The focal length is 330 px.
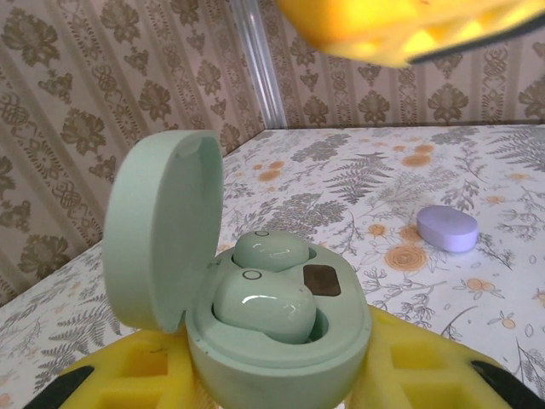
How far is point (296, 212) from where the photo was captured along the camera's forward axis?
1.498 ft

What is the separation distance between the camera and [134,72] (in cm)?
56.5

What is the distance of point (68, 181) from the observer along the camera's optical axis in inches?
19.82

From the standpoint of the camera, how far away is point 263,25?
2.406 feet

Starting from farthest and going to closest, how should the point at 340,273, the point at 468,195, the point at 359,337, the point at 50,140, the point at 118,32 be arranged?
the point at 118,32, the point at 50,140, the point at 468,195, the point at 340,273, the point at 359,337

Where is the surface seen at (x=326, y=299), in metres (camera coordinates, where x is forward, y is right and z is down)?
(0.071, 0.011, 0.020)

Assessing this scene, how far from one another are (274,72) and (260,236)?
764 mm

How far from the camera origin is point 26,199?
464 mm

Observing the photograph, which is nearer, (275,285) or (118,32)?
(275,285)

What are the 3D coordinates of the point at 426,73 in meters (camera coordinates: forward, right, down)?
(0.598, 0.274, -0.238)

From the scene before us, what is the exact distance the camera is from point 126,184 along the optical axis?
53 millimetres

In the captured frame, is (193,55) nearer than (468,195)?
No

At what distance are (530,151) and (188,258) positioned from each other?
1.685ft

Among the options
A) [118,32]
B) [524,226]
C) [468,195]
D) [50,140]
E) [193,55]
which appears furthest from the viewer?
[193,55]

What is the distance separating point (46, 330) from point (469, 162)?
0.572 meters

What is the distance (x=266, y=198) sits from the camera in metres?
0.513

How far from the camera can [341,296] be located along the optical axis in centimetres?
7.3

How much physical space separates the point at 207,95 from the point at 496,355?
64.6cm

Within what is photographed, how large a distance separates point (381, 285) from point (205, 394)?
271mm

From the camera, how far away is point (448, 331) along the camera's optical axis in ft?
0.831

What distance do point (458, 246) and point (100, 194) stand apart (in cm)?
52.0

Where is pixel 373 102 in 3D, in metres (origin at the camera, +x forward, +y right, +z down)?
(0.686, 0.203, -0.212)

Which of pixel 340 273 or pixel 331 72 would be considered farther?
pixel 331 72
